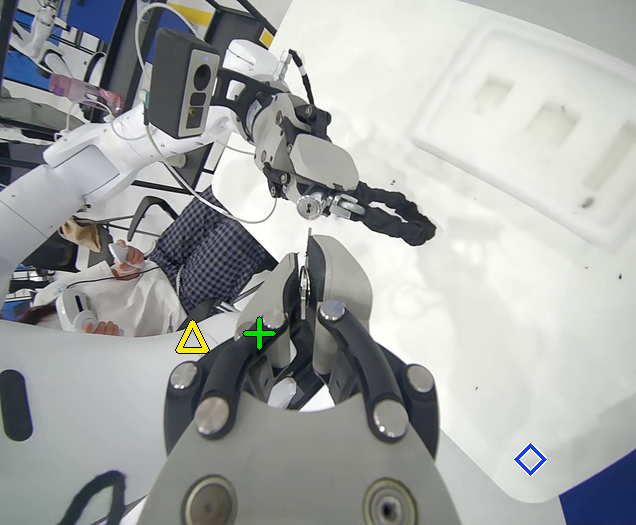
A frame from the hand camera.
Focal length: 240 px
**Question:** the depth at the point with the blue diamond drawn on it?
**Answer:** The distance from the camera to the point with the blue diamond drawn on it is 0.335 m.

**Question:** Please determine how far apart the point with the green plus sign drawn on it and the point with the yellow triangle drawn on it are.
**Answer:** A string stretched from the point with the green plus sign drawn on it to the point with the yellow triangle drawn on it would measure 0.404 m.

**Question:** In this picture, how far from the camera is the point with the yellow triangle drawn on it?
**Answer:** Judging by eye, the point with the yellow triangle drawn on it is 0.416 m from the camera.

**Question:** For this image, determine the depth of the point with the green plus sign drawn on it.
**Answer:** Judging by eye, the point with the green plus sign drawn on it is 0.081 m from the camera.

